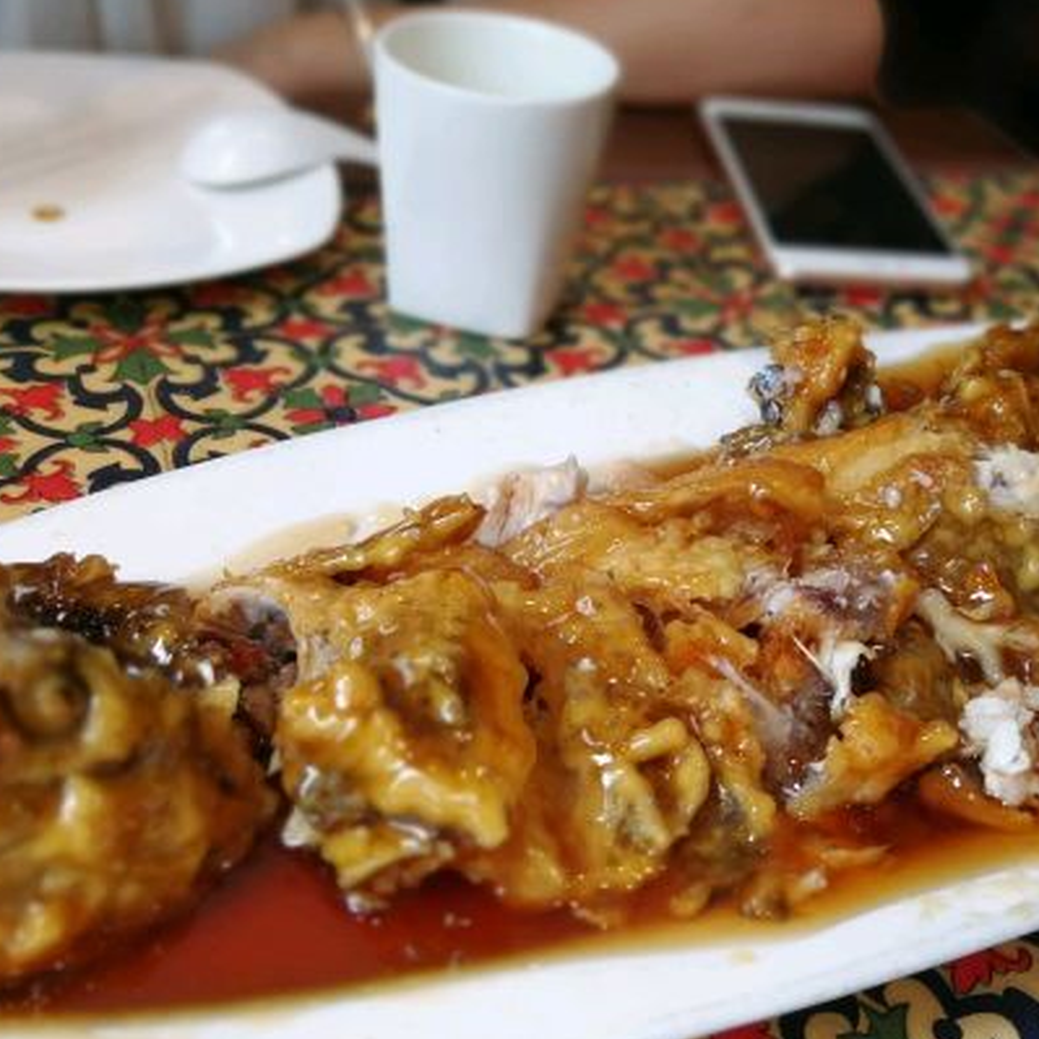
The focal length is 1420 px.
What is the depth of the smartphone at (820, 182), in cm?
52.7
